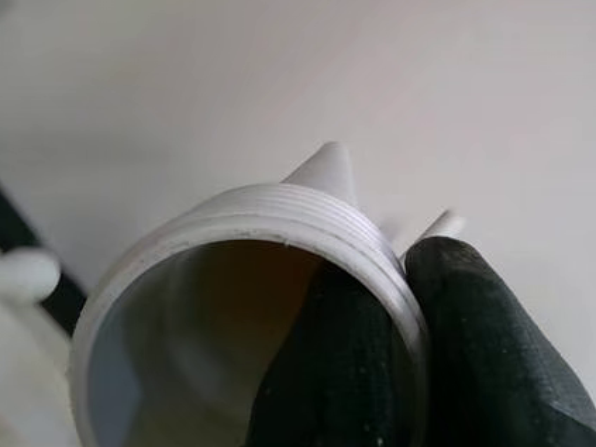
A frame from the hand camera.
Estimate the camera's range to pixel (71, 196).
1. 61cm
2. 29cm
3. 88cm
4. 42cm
3
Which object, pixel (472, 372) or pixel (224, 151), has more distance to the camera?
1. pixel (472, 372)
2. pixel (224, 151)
2
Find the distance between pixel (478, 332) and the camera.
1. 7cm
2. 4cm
1
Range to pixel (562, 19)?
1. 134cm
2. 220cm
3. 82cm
3
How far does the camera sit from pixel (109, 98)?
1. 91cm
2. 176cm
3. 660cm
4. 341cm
1
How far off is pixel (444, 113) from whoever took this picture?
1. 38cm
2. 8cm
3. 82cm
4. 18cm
3
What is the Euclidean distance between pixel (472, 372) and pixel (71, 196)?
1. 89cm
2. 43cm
1
